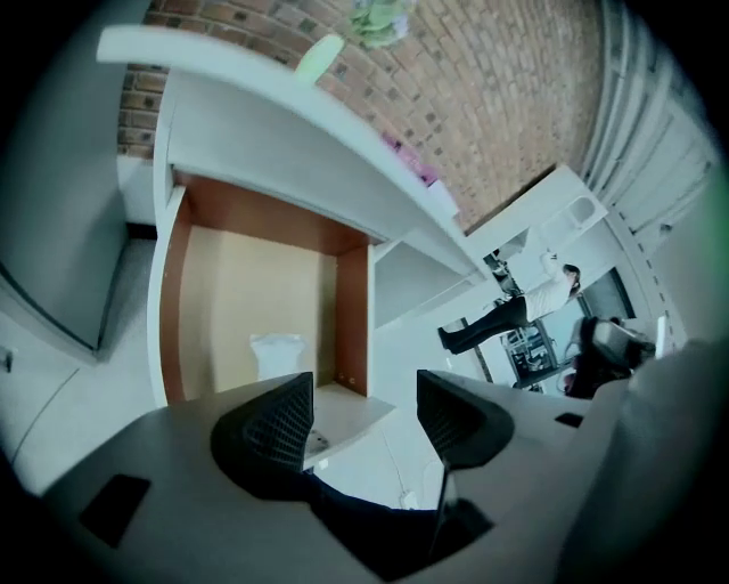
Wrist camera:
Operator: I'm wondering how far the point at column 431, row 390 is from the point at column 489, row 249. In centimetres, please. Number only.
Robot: 177.3
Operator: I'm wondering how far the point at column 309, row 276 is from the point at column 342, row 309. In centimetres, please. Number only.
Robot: 9.6
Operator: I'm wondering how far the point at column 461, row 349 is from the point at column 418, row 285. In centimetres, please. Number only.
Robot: 107.2
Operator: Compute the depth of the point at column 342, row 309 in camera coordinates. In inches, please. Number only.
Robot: 14.0
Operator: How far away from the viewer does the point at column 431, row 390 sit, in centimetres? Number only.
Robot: 7.6
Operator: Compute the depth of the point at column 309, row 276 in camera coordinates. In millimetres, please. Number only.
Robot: 340
